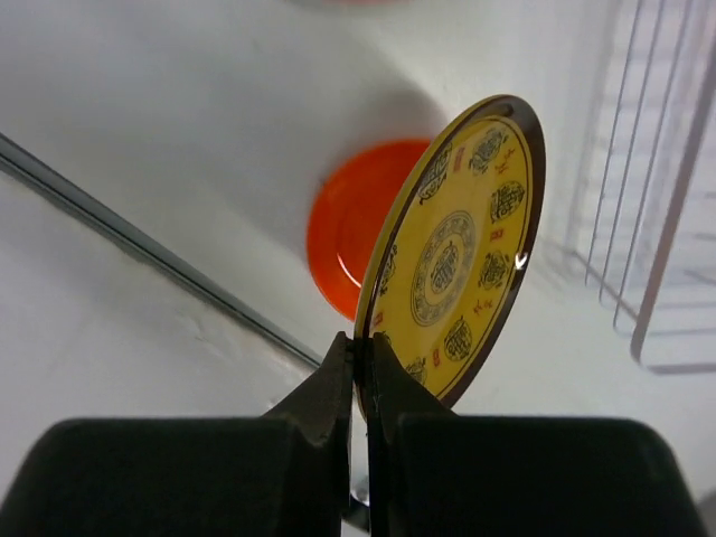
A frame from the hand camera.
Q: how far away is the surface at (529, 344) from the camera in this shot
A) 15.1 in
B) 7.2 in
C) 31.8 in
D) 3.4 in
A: A
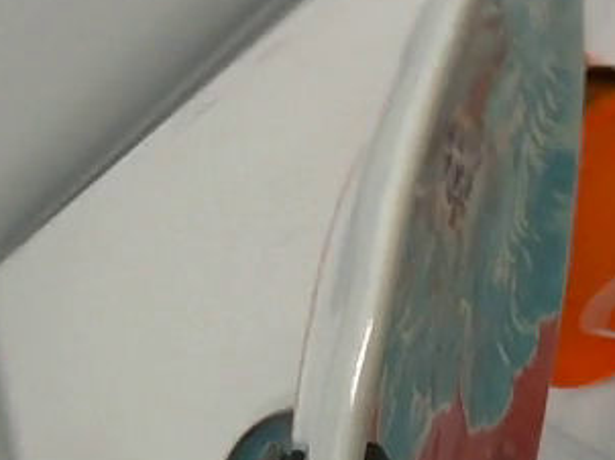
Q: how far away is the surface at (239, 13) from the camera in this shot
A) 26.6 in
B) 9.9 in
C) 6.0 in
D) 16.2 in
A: A
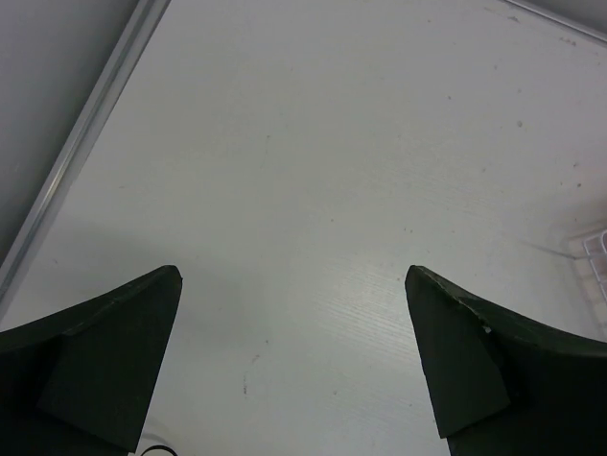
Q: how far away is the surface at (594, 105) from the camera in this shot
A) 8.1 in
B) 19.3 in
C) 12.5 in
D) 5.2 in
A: B
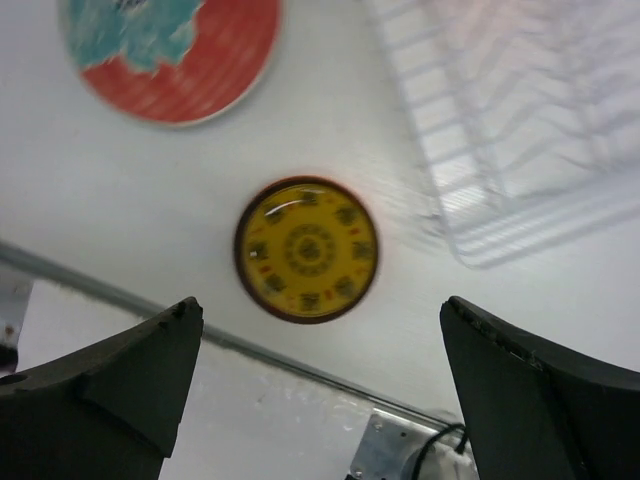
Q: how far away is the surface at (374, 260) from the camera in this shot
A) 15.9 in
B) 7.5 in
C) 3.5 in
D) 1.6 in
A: A
